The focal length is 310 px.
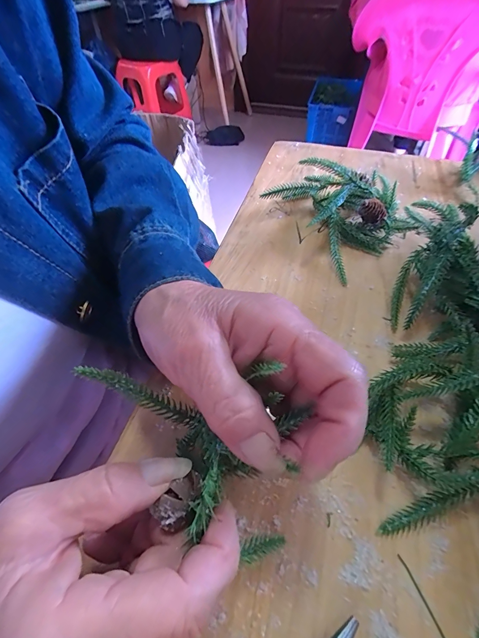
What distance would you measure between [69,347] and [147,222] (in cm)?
9.3

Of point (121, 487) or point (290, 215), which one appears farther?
point (290, 215)

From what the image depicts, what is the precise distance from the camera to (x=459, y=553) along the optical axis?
0.165 meters

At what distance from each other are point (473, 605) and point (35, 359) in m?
0.264

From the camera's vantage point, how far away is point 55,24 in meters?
0.199

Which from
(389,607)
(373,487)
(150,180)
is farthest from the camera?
(150,180)

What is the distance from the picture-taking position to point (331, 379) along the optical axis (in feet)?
0.384

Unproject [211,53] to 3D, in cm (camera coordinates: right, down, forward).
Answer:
(-18.3, -176.5, 203.5)

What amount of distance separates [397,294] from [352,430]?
19.9 cm

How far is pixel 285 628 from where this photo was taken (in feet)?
0.486

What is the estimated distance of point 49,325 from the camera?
0.178 metres

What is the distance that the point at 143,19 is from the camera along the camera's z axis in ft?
5.415

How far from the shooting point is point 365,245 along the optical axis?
31.6 cm

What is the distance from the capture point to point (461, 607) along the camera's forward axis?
15.2 centimetres

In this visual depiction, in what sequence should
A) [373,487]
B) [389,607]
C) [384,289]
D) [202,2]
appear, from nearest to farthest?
1. [389,607]
2. [373,487]
3. [384,289]
4. [202,2]

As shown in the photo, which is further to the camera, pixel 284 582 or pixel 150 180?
pixel 150 180

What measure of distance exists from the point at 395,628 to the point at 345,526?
43mm

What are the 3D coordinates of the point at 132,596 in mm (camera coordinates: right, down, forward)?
(-33, 86, 95)

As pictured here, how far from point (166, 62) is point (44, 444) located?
2.364 metres

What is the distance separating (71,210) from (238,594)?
0.234 m

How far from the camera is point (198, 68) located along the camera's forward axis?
210.9 centimetres

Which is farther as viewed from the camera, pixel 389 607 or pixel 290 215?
pixel 290 215

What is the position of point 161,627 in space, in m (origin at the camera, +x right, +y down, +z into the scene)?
(-0.023, 0.092, 0.091)
